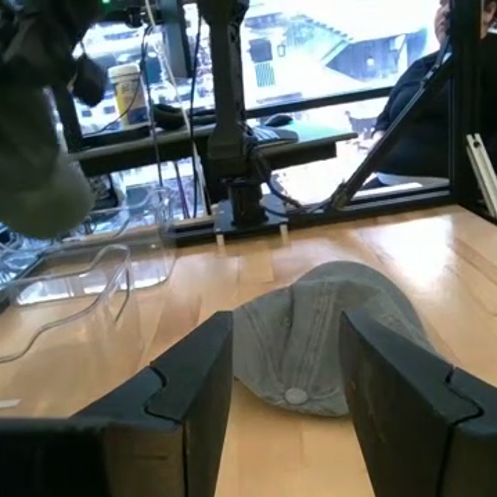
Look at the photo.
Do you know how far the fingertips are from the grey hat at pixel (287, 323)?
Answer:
28.1cm
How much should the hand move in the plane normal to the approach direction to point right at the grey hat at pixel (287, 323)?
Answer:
right by 2.2cm; down by 13.3cm
